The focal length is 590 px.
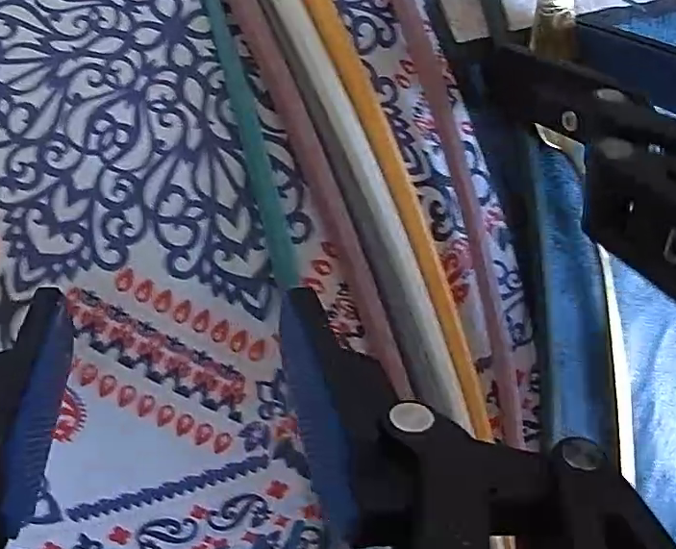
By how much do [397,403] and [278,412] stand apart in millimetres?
56

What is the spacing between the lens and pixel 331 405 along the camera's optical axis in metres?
0.092

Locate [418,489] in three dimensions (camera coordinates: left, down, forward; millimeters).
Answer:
(-12, 29, 76)

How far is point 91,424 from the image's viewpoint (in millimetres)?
126

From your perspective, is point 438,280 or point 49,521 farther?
point 438,280

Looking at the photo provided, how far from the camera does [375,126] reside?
0.147 metres

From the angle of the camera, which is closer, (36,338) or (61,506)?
(36,338)

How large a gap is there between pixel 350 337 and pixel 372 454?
0.066 metres

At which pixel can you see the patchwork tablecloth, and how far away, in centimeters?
(31, 18), 12.3 centimeters

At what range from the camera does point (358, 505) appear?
0.248 ft

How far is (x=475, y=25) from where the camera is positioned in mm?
167

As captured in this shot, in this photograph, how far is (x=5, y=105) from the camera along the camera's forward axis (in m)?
0.120

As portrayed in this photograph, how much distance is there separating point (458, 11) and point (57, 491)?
171 mm

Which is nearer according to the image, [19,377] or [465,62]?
[19,377]

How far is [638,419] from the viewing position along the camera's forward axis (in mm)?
186

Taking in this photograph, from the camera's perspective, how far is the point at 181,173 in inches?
5.31

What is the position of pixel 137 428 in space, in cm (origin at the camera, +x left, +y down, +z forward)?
(4.4, 3.7, 13.0)

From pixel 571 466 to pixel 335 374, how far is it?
4.1cm
